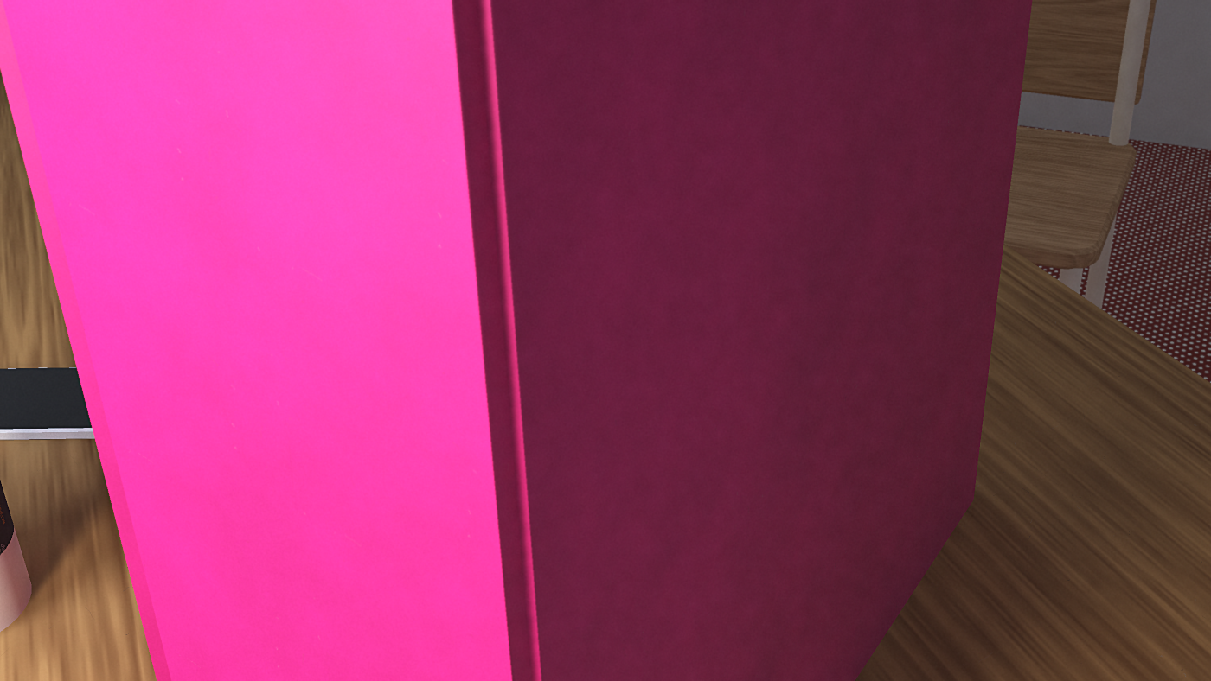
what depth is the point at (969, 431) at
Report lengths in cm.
74.9 centimetres

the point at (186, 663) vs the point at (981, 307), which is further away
the point at (981, 307)

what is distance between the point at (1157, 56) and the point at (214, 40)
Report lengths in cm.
324.3 centimetres

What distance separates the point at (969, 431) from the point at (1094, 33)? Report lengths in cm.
152.5 centimetres

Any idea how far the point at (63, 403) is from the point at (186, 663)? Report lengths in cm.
46.9 centimetres

